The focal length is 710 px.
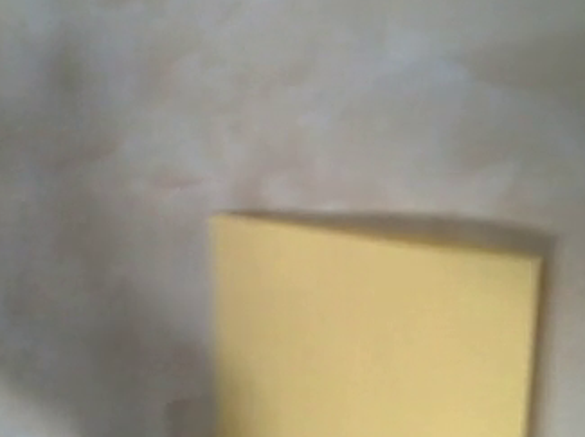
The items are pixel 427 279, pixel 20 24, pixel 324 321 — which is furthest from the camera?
pixel 20 24

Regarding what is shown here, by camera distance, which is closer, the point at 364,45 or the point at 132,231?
the point at 364,45

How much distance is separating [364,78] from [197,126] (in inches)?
2.26

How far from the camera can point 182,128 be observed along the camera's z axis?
197 mm

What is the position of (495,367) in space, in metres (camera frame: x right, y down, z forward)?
(0.039, 0.029, 0.137)

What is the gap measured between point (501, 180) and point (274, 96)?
61mm

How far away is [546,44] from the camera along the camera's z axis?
125 mm

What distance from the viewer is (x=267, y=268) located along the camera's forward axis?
179 mm

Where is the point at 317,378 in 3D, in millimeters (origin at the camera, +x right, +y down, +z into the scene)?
(6, 39, 171)

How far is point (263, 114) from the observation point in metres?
0.174

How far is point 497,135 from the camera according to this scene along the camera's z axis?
0.133m

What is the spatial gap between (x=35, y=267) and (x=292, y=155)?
0.485 ft

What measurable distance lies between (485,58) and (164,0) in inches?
3.91

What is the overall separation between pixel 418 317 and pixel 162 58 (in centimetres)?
10.4

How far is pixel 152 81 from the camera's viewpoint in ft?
0.671

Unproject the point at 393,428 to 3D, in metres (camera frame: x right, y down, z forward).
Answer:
(0.022, 0.047, 0.156)

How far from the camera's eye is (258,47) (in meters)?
0.173

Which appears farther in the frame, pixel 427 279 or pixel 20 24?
pixel 20 24

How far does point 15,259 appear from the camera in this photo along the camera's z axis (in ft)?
0.929

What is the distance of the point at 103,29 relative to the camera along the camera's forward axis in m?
0.220

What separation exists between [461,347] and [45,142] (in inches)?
6.85

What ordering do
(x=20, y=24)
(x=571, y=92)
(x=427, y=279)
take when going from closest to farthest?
(x=571, y=92) → (x=427, y=279) → (x=20, y=24)
